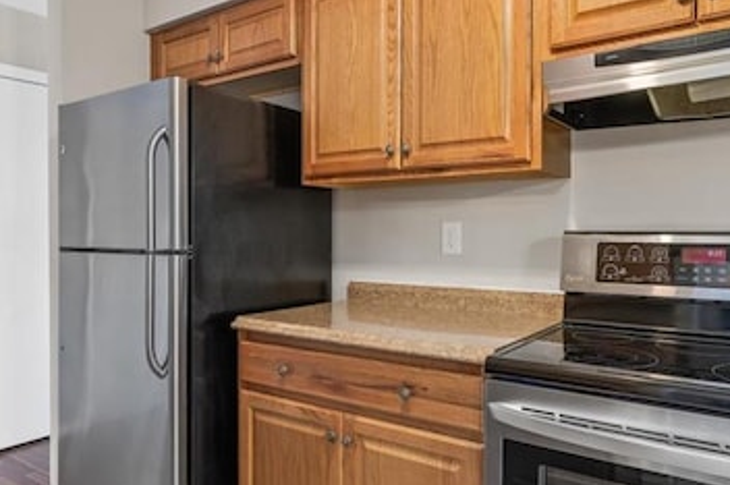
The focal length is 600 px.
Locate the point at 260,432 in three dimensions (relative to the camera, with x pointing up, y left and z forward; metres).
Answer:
(-0.62, 0.34, 1.95)

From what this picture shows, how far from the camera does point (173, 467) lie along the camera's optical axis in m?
1.95

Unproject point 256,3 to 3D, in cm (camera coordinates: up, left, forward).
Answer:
(96, 43, 240)

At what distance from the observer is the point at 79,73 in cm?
260

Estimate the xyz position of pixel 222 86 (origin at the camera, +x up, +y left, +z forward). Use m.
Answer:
(0.71, 0.64, 2.71)

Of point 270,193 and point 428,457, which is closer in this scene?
point 428,457

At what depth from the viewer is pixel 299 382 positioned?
1.84m

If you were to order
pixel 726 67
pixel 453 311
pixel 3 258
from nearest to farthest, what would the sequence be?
pixel 726 67, pixel 453 311, pixel 3 258

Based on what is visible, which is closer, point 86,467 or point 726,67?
point 726,67

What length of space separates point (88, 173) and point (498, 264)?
4.99ft

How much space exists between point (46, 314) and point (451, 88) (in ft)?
9.21

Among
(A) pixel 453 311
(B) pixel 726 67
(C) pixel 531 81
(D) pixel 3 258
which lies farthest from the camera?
(D) pixel 3 258

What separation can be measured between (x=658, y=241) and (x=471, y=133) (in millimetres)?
626

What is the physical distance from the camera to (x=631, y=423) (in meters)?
1.21

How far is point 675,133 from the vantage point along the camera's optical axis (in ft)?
5.79

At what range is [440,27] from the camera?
1877mm

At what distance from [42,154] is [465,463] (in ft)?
9.99

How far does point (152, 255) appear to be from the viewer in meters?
1.98

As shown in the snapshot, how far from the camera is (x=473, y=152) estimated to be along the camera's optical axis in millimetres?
1819

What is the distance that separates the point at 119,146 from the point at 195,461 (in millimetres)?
1097

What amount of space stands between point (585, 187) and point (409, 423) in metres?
0.95

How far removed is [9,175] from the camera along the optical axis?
10.8ft

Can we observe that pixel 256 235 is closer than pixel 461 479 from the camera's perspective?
No
